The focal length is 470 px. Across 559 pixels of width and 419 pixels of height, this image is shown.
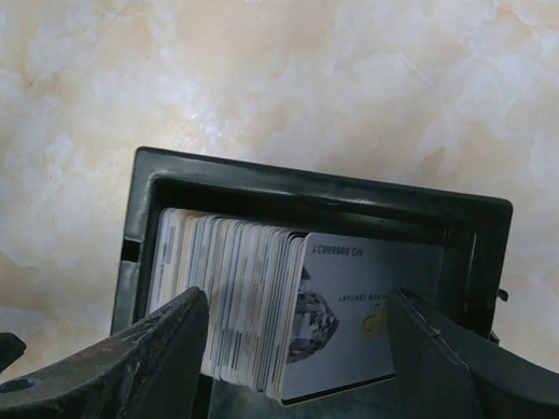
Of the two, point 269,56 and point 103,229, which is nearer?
point 269,56

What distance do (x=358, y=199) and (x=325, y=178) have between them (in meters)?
0.01

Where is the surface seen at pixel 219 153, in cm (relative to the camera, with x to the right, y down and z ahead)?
(-2.9, -2.7, 23.4)

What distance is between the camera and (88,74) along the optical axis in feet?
0.83

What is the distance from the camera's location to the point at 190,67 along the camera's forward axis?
0.784 ft

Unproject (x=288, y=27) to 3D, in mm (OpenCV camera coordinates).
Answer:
(5, -87, 226)

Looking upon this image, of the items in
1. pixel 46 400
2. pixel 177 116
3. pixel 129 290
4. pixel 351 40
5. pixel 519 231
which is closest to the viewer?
pixel 46 400

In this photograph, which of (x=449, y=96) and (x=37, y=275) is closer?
(x=449, y=96)

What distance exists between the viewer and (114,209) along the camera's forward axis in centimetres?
25.0

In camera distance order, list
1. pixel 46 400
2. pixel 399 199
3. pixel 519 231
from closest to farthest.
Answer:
pixel 46 400 → pixel 399 199 → pixel 519 231

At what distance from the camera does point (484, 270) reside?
12.8 centimetres

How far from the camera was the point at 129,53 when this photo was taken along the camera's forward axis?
0.814 feet

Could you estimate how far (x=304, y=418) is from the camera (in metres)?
0.22

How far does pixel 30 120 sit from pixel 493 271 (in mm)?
247

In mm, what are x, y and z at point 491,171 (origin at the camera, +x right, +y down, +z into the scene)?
(94, -17, 200)

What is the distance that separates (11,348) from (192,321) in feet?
0.55

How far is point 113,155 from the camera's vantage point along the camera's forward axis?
0.25m

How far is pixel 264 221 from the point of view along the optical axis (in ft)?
0.52

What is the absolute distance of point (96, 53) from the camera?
0.25m

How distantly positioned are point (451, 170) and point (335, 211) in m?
0.08

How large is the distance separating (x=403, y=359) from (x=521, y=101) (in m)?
0.14

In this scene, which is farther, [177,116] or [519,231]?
[177,116]

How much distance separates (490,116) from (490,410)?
16.6 cm
